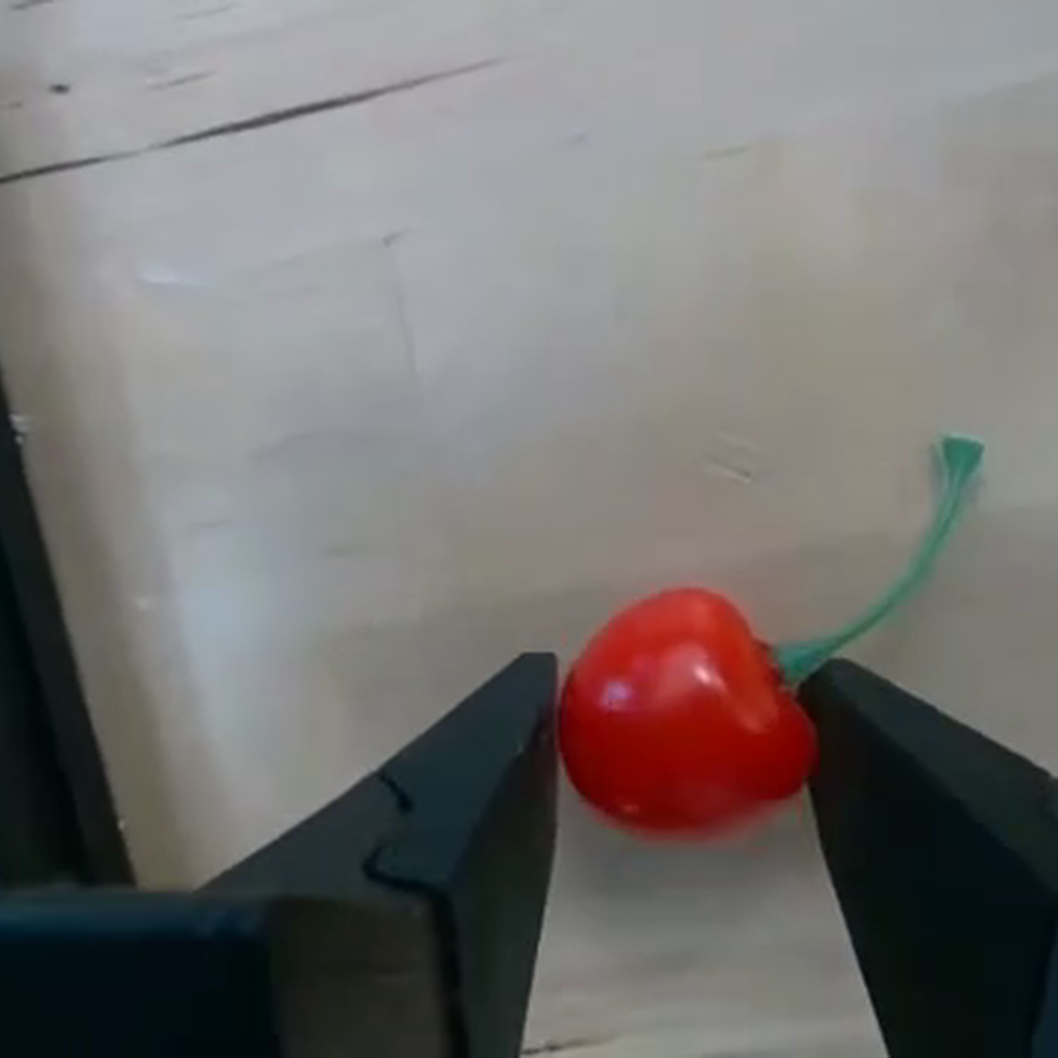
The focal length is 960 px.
Set the gripper width for the red cherry at pixel [683, 724]: how wide is it in mm?
24 millimetres
